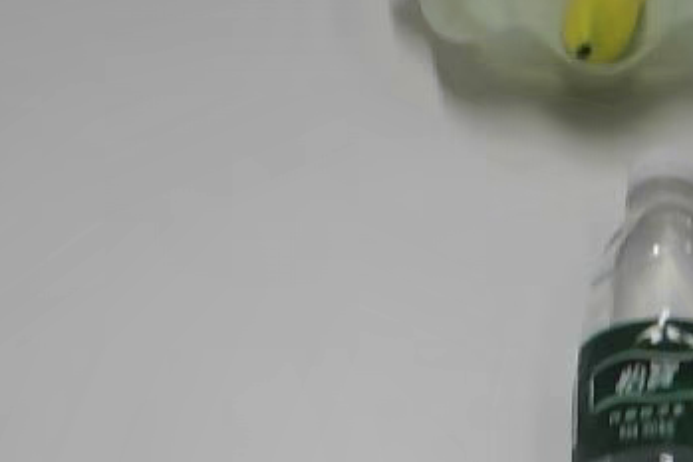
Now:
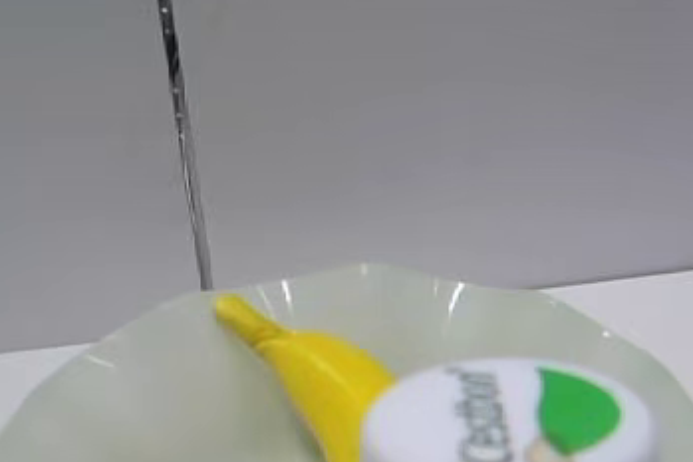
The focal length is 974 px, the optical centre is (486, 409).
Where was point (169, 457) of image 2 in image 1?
out of view
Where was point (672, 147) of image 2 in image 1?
out of view
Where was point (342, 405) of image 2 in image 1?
out of view
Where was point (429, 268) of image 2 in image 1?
out of view
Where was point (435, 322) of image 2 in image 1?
out of view
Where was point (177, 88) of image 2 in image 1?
out of view
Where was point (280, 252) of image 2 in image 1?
out of view
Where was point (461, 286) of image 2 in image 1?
out of view
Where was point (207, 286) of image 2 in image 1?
out of view
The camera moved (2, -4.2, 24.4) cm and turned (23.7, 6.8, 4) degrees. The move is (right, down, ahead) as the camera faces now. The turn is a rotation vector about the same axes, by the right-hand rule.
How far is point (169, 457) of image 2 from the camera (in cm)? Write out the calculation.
Same point in image 1: out of view, so can't triangulate
Depth ≈ 32.5 cm
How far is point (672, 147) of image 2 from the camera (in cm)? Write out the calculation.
Same point in image 1: out of view, so can't triangulate
Depth ≈ 45.1 cm
